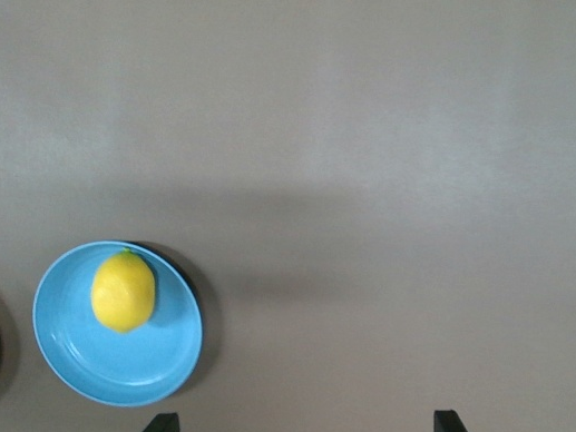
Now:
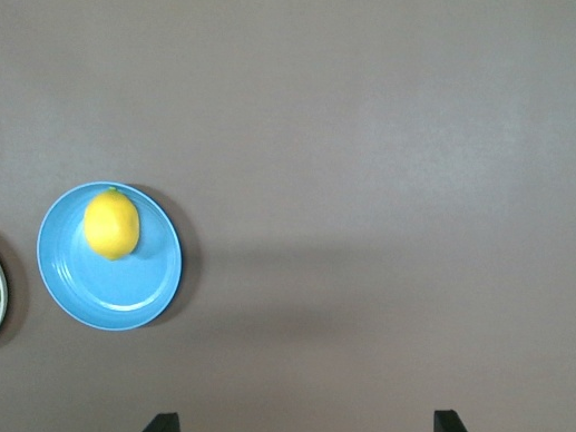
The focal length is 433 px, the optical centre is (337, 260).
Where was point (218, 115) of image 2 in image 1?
[254, 172]
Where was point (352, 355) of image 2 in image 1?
out of view
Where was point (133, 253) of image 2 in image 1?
[146, 321]
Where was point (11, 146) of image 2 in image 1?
[7, 187]
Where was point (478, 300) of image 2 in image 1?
[529, 395]
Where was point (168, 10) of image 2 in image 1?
[203, 47]
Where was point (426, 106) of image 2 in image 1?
[493, 183]
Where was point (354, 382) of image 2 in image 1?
out of view
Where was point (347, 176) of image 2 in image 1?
[397, 253]
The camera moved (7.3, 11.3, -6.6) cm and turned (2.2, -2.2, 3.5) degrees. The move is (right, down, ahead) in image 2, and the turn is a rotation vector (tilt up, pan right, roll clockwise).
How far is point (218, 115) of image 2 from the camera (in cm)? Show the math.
In image 1: (254, 172)
Lens distortion: small
Without the rotation = (254, 172) rotated by (-2.2, 2.2, -3.5) degrees = (267, 194)
Shift in y = 194 - 115 = 79 px
Pixels from centre = 194 - 260 = -66 px
Depth = (focal length * move down - pixels from centre * move ahead) / shift = (433 * 11.3 - (-66) * (-6.6)) / 79 = (4892.9 - 435.6) / 79 = 4457.3 / 79 = 56.4 cm
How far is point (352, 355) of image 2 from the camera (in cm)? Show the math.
In image 1: out of view, so can't triangulate
Estimated depth ≈ 58.0 cm
